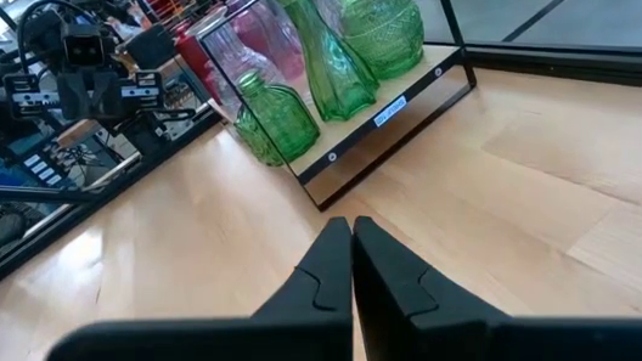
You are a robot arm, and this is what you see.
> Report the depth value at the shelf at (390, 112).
Its depth is about 366 mm.
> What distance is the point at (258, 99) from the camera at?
346 mm, roughly.
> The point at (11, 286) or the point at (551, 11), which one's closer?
That would be the point at (11, 286).
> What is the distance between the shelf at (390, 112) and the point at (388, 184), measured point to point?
About 74 mm, straight-line.
